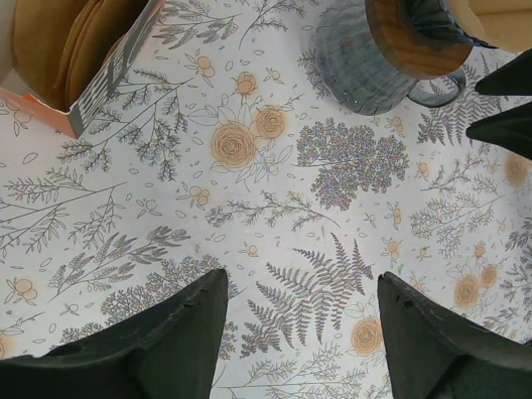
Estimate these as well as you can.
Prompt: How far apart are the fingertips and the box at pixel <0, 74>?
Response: 25.2 centimetres.

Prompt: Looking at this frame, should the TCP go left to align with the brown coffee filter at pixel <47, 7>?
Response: Yep.

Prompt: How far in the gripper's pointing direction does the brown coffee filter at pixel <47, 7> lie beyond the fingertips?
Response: 16.5 centimetres.

